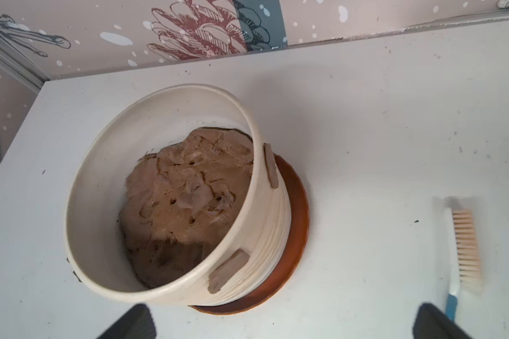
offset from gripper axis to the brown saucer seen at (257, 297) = 3 centimeters to the left, 20 centimeters down
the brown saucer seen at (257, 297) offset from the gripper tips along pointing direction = 17 centimeters
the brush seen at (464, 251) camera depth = 31 centimeters
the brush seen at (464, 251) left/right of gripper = right
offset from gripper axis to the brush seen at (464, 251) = 19 centimeters to the right, 14 centimeters down
